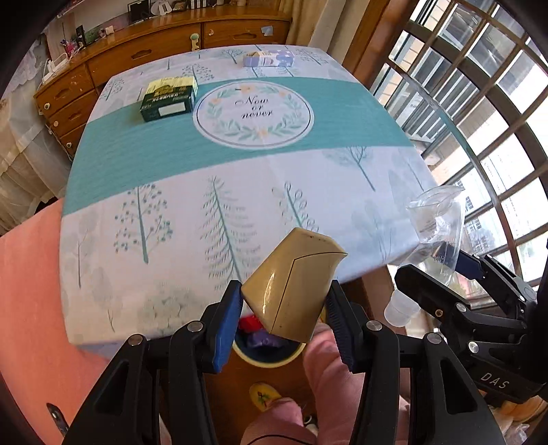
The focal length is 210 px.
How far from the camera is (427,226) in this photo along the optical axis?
0.102m

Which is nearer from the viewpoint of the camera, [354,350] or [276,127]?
[354,350]

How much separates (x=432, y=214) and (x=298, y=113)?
29.3cm

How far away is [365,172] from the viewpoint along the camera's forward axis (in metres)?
0.290

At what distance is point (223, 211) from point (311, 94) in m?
0.299

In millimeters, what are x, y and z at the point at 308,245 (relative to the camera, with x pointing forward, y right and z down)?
(108, 13, 5)

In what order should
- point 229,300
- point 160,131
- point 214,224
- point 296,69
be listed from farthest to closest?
1. point 296,69
2. point 160,131
3. point 214,224
4. point 229,300

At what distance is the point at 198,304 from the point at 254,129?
0.810 ft

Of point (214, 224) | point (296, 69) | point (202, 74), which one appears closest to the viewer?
point (214, 224)

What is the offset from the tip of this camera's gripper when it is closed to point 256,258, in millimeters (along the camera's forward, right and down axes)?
(88, -28, -10)

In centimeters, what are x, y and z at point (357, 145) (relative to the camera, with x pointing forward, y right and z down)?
(30.9, 12.1, -14.8)

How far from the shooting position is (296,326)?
0.331ft

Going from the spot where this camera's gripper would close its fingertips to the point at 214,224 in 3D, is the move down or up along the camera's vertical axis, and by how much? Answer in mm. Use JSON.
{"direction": "up", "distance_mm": 46}

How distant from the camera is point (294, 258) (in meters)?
0.107

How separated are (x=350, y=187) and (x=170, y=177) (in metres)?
0.240

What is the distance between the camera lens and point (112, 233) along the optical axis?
0.645ft

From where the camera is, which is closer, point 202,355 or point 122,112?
point 202,355

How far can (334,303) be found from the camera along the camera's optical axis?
9.7 cm

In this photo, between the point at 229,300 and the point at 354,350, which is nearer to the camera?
the point at 354,350

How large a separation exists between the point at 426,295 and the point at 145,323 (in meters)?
0.248

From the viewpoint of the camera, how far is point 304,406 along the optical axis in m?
0.691

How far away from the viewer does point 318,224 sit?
245 millimetres

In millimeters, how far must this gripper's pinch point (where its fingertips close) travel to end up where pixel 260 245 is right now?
100

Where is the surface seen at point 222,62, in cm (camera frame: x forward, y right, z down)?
(35.5, -14.4, -40.6)

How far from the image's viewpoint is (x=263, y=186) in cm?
25.1

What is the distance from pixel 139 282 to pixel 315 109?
377 millimetres

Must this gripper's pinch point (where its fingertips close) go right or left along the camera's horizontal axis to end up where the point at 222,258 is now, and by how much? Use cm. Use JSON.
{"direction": "left", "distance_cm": 6.3}
